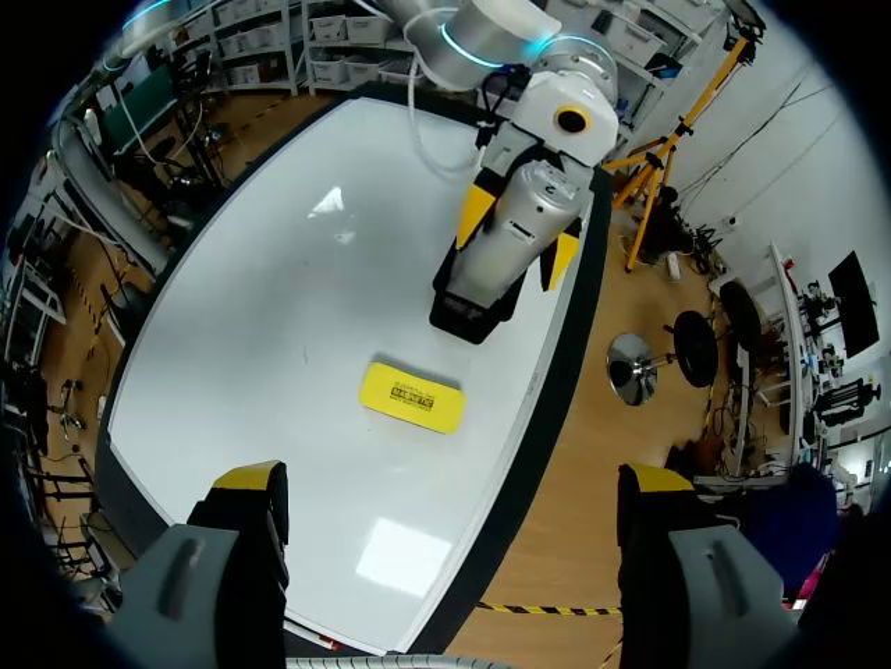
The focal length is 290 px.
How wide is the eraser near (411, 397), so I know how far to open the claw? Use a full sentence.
The estimated width of the eraser near (411, 397) is 0.050 metres.

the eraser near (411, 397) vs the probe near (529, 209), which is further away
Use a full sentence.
From the camera's viewpoint, the farther of the eraser near (411, 397) and the probe near (529, 209) is the eraser.

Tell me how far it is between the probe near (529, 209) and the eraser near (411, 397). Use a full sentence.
The probe near (529, 209) and the eraser near (411, 397) are 0.217 metres apart.

